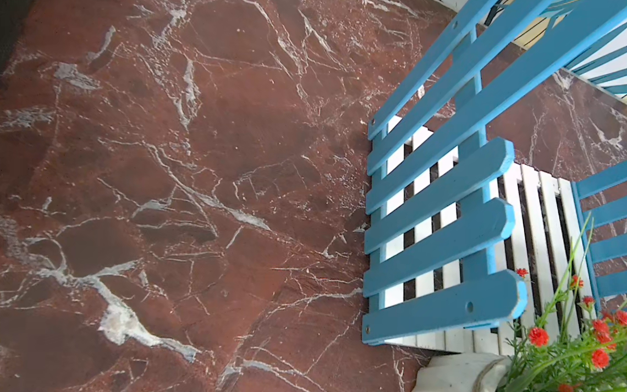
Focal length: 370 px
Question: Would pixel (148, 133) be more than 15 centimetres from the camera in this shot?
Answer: yes

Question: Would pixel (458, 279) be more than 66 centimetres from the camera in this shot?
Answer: no

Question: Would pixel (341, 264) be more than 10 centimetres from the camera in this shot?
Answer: yes

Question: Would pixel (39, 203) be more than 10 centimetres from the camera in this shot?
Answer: yes

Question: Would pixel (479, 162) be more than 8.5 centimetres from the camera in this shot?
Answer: yes

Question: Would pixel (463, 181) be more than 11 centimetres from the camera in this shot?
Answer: yes

